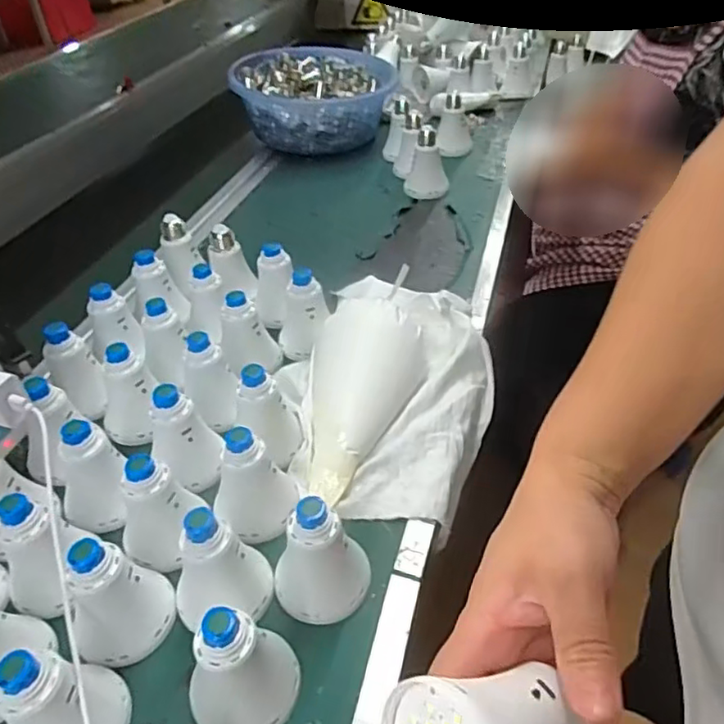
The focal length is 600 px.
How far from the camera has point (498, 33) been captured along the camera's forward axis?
120.8cm

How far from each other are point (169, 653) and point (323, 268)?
18.36 inches

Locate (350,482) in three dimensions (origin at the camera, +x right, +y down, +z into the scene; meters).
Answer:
(-0.009, 0.095, 0.474)

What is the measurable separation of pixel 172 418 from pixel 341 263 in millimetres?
350

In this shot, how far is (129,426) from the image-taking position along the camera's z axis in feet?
1.724

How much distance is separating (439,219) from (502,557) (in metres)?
0.612

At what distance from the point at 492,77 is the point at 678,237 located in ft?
3.210

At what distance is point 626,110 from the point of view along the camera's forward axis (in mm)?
954

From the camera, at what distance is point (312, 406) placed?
1.748ft

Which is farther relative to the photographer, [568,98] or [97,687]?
[568,98]

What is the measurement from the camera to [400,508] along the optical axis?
0.459 metres

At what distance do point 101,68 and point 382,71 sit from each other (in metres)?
1.141

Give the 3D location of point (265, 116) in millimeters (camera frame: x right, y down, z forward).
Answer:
(-154, -393, 967)

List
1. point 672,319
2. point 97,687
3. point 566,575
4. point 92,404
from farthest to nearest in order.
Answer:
point 92,404 → point 97,687 → point 672,319 → point 566,575

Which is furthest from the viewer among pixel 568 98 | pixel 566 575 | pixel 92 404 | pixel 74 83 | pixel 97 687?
pixel 74 83

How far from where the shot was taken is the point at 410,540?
0.439 metres

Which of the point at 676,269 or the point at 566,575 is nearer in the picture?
the point at 566,575

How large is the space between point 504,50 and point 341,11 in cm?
61.2

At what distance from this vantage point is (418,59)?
46.11 inches

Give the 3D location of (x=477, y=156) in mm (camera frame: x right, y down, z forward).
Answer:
(180, -322, 944)

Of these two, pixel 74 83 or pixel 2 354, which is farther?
pixel 74 83

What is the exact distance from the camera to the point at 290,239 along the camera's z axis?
0.799 m

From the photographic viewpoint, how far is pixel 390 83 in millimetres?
1005
